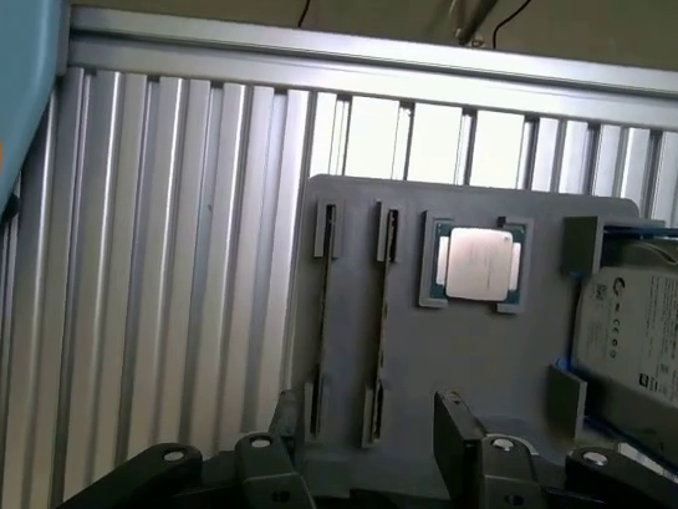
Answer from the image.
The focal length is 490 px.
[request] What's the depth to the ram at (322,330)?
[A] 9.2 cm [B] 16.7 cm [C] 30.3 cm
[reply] [C] 30.3 cm
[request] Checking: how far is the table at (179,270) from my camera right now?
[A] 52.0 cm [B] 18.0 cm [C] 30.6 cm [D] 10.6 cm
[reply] [C] 30.6 cm
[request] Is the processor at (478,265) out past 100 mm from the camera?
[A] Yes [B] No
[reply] [A] Yes
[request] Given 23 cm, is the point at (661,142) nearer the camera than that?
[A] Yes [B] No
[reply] [B] No
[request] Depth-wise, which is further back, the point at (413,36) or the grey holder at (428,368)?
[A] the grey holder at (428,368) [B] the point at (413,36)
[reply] [B] the point at (413,36)
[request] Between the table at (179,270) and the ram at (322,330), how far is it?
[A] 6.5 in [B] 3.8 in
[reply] [B] 3.8 in
